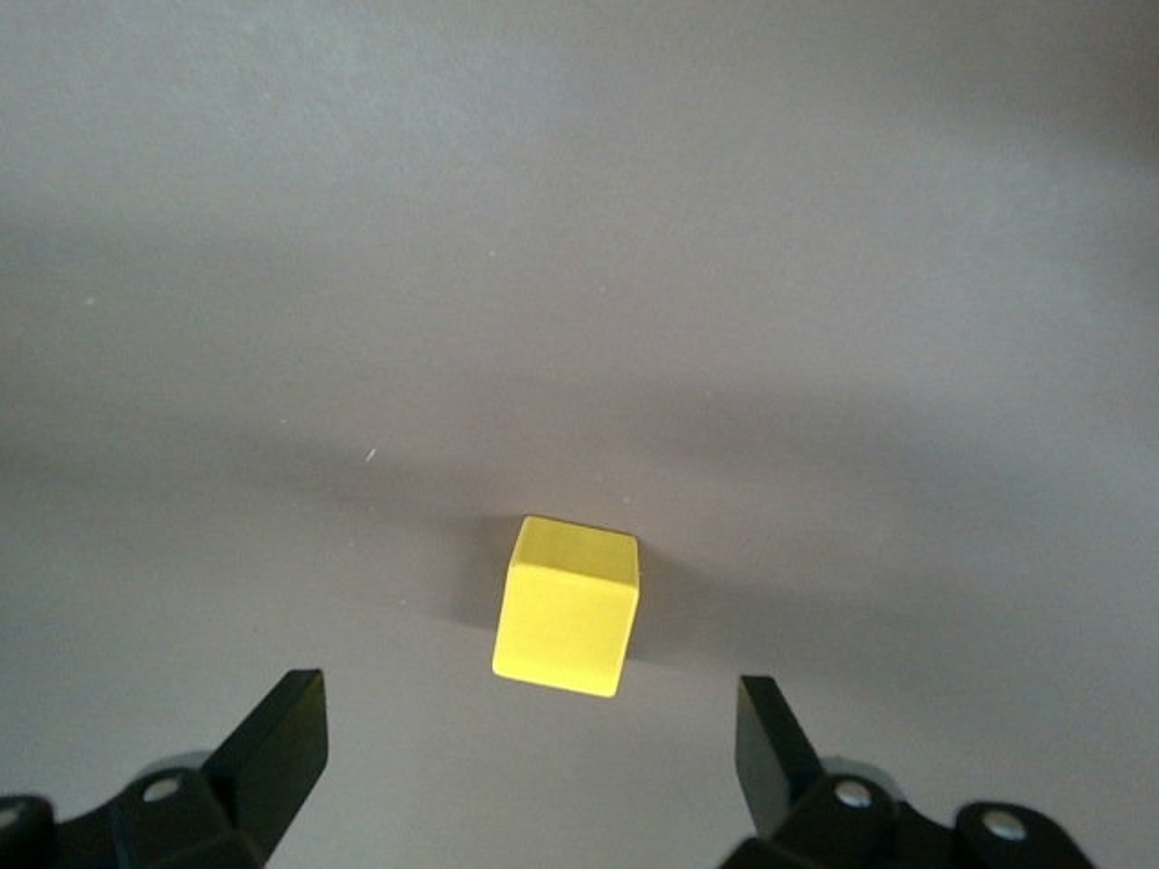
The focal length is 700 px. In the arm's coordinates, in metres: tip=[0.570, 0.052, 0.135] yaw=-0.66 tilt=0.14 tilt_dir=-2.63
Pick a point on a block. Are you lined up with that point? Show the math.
Block: at (565, 607)
Going straight down, the gripper lands at: (573, 495)
Error right in the picture ≈ -0.001 m
Error up in the picture ≈ -0.028 m
Picture right, in the arm's axes = (cos(yaw), sin(yaw)) = (cos(-0.66), sin(-0.66)) = (0.790, -0.613)
Picture up, in the arm's axes = (-sin(yaw), cos(yaw)) = (0.613, 0.790)
Move = error right · picture right + error up · picture up = -0.001 · (0.790, -0.613) + (-0.028) · (0.613, 0.790) = (-0.018, -0.022) m
Target = tip + move = (0.570, 0.052) + (-0.018, -0.022) = (0.552, 0.030) m
Distance to move = √((-0.018)² + (-0.022)²) = 0.028 m
Lined up (within 0.02 m)? 0.028 ≥ 0.02, so no
